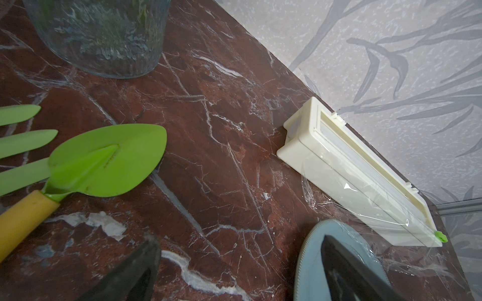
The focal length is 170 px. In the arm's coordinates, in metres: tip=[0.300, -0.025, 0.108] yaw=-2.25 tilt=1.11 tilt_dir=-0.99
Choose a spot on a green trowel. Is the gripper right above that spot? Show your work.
Green trowel: pixel (109, 161)
Where the gripper would land: (187, 251)
Offset right in the image ≈ -0.084 m
Offset up in the image ≈ 0.059 m
Image right, in the arm's axes = (cos(yaw), sin(yaw)) = (cos(-2.25), sin(-2.25)) = (-0.628, -0.778)
Image up, in the arm's axes = (-sin(yaw), cos(yaw)) = (0.778, -0.628)
Move = offset right × image right + offset up × image up = -0.084 × (-0.628, -0.778) + 0.059 × (0.778, -0.628) = (0.099, 0.028) m
New position = tip + move = (0.300, -0.025) + (0.099, 0.028) = (0.399, 0.003) m
Length of the move = √(0.099² + 0.028²) = 0.103 m
Lined up (within 0.02 m)? 0.103 ≥ 0.02, so no
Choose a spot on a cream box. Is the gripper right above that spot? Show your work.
Cream box: pixel (312, 145)
Where the gripper would land: (187, 251)
Offset right in the image ≈ 0.141 m
Offset up in the image ≈ 0.125 m
Image right, in the arm's axes = (cos(yaw), sin(yaw)) = (cos(-2.25), sin(-2.25)) = (-0.628, -0.778)
Image up, in the arm's axes = (-sin(yaw), cos(yaw)) = (0.778, -0.628)
Move = offset right × image right + offset up × image up = 0.141 × (-0.628, -0.778) + 0.125 × (0.778, -0.628) = (0.009, -0.188) m
New position = tip + move = (0.300, -0.025) + (0.009, -0.188) = (0.309, -0.213) m
Length of the move = √(0.009² + (-0.188)²) = 0.188 m
Lined up (within 0.02 m)? 0.188 ≥ 0.02, so no
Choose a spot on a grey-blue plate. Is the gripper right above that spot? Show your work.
Grey-blue plate: pixel (310, 262)
Where the gripper would land: (187, 251)
Offset right in the image ≈ 0.157 m
Offset up in the image ≈ -0.010 m
Image right, in the arm's axes = (cos(yaw), sin(yaw)) = (cos(-2.25), sin(-2.25)) = (-0.628, -0.778)
Image up, in the arm's axes = (-sin(yaw), cos(yaw)) = (0.778, -0.628)
Move = offset right × image right + offset up × image up = 0.157 × (-0.628, -0.778) + (-0.010) × (0.778, -0.628) = (-0.106, -0.116) m
New position = tip + move = (0.300, -0.025) + (-0.106, -0.116) = (0.194, -0.141) m
Length of the move = √((-0.106)² + (-0.116)²) = 0.157 m
Lined up (within 0.02 m)? 0.157 ≥ 0.02, so no
